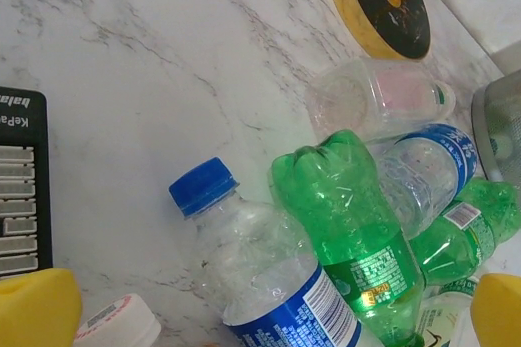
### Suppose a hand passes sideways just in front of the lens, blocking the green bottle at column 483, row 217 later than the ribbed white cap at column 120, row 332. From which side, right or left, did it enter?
Left

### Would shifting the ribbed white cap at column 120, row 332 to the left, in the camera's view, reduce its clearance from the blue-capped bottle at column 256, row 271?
No

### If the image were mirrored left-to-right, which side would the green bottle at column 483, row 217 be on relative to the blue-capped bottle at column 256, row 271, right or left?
Left

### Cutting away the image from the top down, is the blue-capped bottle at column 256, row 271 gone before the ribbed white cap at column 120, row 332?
Yes

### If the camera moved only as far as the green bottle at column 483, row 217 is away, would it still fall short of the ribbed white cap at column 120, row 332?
No

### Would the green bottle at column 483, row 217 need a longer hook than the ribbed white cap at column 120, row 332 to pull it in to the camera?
Yes

